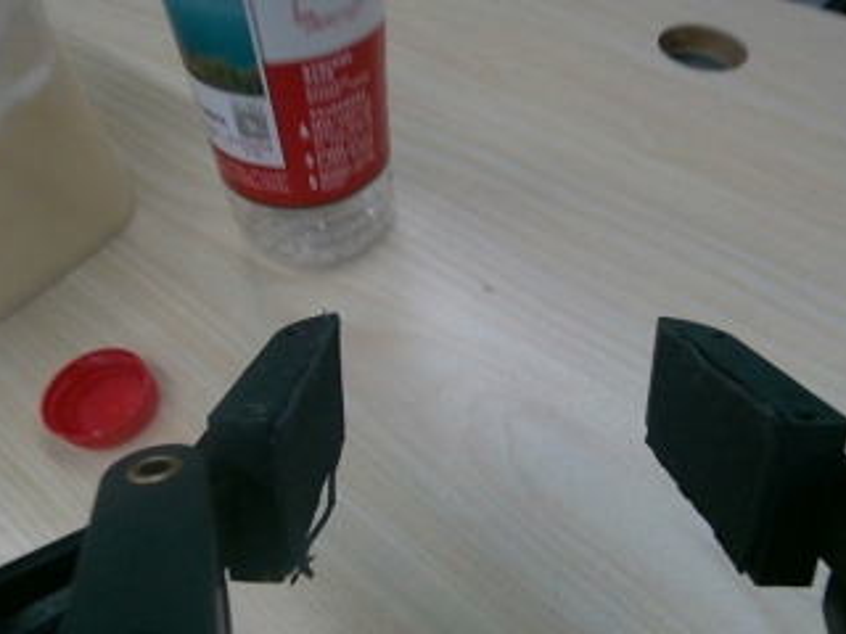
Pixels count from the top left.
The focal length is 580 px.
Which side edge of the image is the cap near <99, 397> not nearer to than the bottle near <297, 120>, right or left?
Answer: Right
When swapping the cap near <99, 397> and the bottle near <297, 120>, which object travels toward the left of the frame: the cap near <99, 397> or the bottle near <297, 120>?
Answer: The bottle
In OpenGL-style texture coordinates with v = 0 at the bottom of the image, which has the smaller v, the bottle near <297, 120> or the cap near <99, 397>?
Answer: The cap
